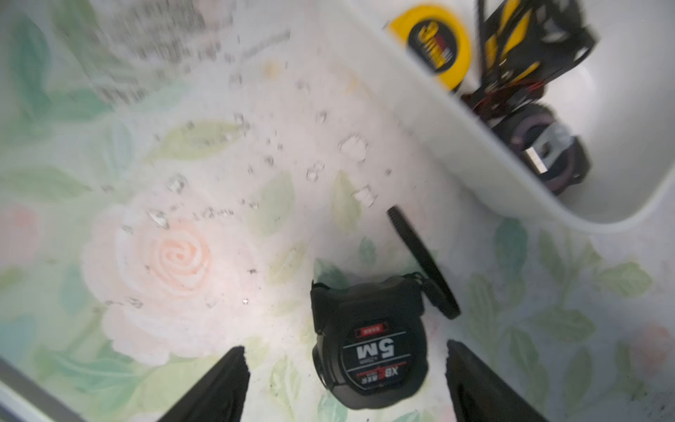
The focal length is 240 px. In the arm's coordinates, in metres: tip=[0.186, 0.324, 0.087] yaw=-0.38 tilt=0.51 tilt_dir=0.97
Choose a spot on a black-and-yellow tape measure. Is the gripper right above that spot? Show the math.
Black-and-yellow tape measure: at (526, 37)
Where the gripper would land: (333, 316)
Gap right in the picture ≈ 0.128 m
Gap up in the picture ≈ 0.167 m
Picture right, in the arm's axes = (cos(yaw), sin(yaw)) = (cos(-0.38), sin(-0.38)) = (0.929, -0.371)
Picture up, in the arm's axes = (-sin(yaw), cos(yaw)) = (0.371, 0.929)
Move = gap right * picture right + gap up * picture up = 0.128 * (0.929, -0.371) + 0.167 * (0.371, 0.929) = (0.181, 0.108) m
Target = tip + move = (0.186, 0.324) + (0.181, 0.108) = (0.367, 0.432) m
Length of the move = sqrt(0.181^2 + 0.108^2) = 0.211 m
Lined up (within 0.02 m)? 0.211 >= 0.02, so no
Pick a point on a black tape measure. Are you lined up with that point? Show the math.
Black tape measure: at (370, 351)
Where the gripper would land: (333, 316)
Gap right in the picture ≈ 0.021 m
Gap up in the picture ≈ -0.018 m
Picture right, in the arm's axes = (cos(yaw), sin(yaw)) = (cos(-0.38), sin(-0.38)) = (0.929, -0.371)
Picture up, in the arm's axes = (-sin(yaw), cos(yaw)) = (0.371, 0.929)
Move = gap right * picture right + gap up * picture up = 0.021 * (0.929, -0.371) + (-0.018) * (0.371, 0.929) = (0.013, -0.025) m
Target = tip + move = (0.186, 0.324) + (0.013, -0.025) = (0.199, 0.299) m
Length of the move = sqrt(0.013^2 + (-0.025)^2) = 0.028 m
Lined up (within 0.02 m)? 0.028 >= 0.02, so no
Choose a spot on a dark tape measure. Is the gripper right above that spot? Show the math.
Dark tape measure: at (540, 153)
Where the gripper would land: (333, 316)
Gap right in the picture ≈ 0.135 m
Gap up in the picture ≈ 0.094 m
Picture right, in the arm's axes = (cos(yaw), sin(yaw)) = (cos(-0.38), sin(-0.38)) = (0.929, -0.371)
Picture up, in the arm's axes = (-sin(yaw), cos(yaw)) = (0.371, 0.929)
Move = gap right * picture right + gap up * picture up = 0.135 * (0.929, -0.371) + 0.094 * (0.371, 0.929) = (0.160, 0.037) m
Target = tip + move = (0.186, 0.324) + (0.160, 0.037) = (0.346, 0.361) m
Length of the move = sqrt(0.160^2 + 0.037^2) = 0.164 m
Lined up (within 0.02 m)? 0.164 >= 0.02, so no
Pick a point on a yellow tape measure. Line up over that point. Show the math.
Yellow tape measure: at (431, 47)
Where the gripper would land: (333, 316)
Gap right in the picture ≈ 0.065 m
Gap up in the picture ≈ 0.159 m
Picture right, in the arm's axes = (cos(yaw), sin(yaw)) = (cos(-0.38), sin(-0.38)) = (0.929, -0.371)
Picture up, in the arm's axes = (-sin(yaw), cos(yaw)) = (0.371, 0.929)
Move = gap right * picture right + gap up * picture up = 0.065 * (0.929, -0.371) + 0.159 * (0.371, 0.929) = (0.119, 0.124) m
Target = tip + move = (0.186, 0.324) + (0.119, 0.124) = (0.305, 0.448) m
Length of the move = sqrt(0.119^2 + 0.124^2) = 0.172 m
Lined up before moving (within 0.02 m)? 0.172 >= 0.02, so no
